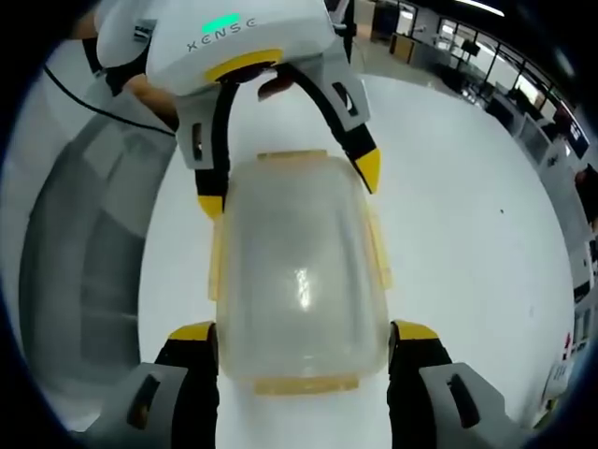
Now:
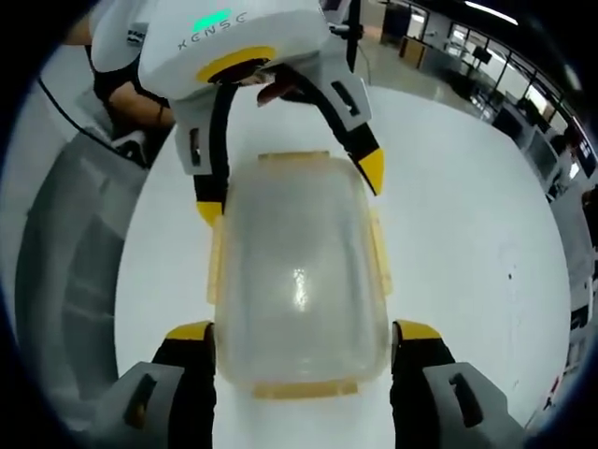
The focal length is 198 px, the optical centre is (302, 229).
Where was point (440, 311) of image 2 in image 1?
[447, 222]
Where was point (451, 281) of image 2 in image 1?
[451, 202]
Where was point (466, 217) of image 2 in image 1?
[455, 163]
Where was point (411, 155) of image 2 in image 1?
[405, 120]
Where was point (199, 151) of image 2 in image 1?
on the gripper
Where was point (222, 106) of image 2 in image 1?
on the gripper
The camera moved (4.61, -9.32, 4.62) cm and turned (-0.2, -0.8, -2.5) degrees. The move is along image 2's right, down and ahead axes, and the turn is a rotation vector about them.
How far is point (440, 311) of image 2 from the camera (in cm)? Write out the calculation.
Match in image 1: (447, 222)
Lens distortion: too large to triangulate
Depth ≈ 16.7 cm
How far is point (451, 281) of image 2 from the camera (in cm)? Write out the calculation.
Match in image 1: (451, 202)
Lens distortion: too large to triangulate
Depth ≈ 18.2 cm
